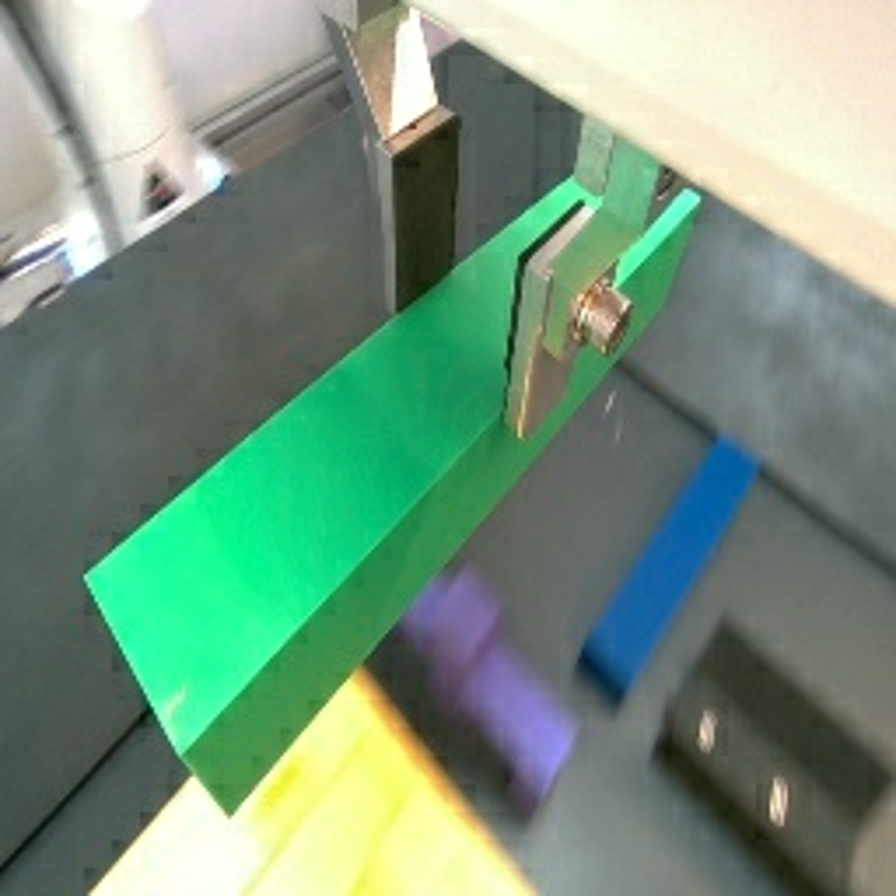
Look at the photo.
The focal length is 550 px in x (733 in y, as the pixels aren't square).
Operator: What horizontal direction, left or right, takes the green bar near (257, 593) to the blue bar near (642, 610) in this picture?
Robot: right
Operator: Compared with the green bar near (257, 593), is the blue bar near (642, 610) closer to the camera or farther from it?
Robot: farther
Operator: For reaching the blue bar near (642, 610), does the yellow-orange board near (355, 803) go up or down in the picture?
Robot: up
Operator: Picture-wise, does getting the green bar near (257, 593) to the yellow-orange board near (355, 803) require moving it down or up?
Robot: down
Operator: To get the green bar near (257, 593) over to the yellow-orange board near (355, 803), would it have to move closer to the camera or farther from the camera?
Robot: farther
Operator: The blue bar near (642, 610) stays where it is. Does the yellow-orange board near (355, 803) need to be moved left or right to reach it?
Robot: right
